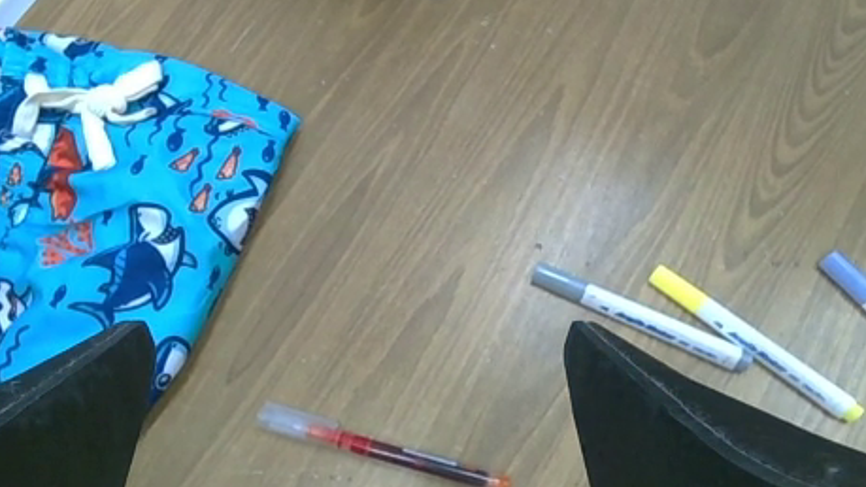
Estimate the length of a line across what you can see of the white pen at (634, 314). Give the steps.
Actual span ~ 12.3 cm
Edges: (533, 272), (750, 364)
Span in the image = sqrt((750 - 533)**2 + (364 - 272)**2) = 236 px
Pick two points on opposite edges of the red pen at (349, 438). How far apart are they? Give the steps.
Actual span ~ 14.2 cm
Edges: (259, 413), (509, 484)
Span in the image = sqrt((509 - 259)**2 + (484 - 413)**2) = 260 px
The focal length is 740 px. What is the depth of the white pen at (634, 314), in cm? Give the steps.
Depth = focal length * actual span / span in the image = 740 * 12.3 / 236 = 38.6 cm
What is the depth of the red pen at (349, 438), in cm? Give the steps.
Depth = focal length * actual span / span in the image = 740 * 14.2 / 260 = 40.4 cm
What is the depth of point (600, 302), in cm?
40.9
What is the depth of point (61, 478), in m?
0.110
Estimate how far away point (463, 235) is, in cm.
44.2
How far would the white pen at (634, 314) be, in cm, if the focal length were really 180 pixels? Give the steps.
Depth = focal length * actual span / span in the image = 180 * 12.3 / 236 = 9.4 cm
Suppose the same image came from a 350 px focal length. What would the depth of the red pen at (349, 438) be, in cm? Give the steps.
Depth = focal length * actual span / span in the image = 350 * 14.2 / 260 = 19.1 cm
